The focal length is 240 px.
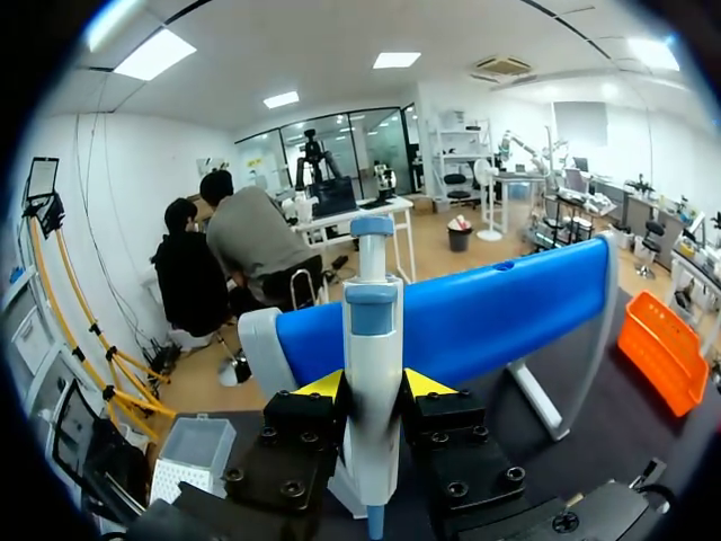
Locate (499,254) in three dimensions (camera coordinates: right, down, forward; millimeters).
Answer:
(1361, -298, 2287)

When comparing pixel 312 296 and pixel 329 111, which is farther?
pixel 329 111

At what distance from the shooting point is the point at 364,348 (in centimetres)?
8.8

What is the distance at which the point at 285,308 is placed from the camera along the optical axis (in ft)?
3.468

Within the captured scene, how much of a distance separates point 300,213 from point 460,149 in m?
3.905

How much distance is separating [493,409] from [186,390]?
1963mm

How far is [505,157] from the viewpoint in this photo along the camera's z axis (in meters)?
2.223

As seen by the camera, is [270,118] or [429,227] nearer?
[429,227]

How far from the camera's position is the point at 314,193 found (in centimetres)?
170.8

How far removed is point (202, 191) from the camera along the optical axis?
1035 millimetres

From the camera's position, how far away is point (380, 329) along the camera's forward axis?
0.285 ft

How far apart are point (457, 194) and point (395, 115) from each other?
3.398m

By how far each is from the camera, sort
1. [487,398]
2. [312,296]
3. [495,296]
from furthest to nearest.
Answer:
[312,296], [487,398], [495,296]

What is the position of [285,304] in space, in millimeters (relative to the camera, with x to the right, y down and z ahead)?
(-396, 105, 1047)

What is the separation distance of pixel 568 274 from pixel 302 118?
5.867 m

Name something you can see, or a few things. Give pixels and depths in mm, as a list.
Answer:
- pipette [372, 298]: 85 mm
- blue stand [484, 310]: 130 mm

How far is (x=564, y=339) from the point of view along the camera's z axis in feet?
1.162

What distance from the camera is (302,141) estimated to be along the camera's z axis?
465.4 centimetres
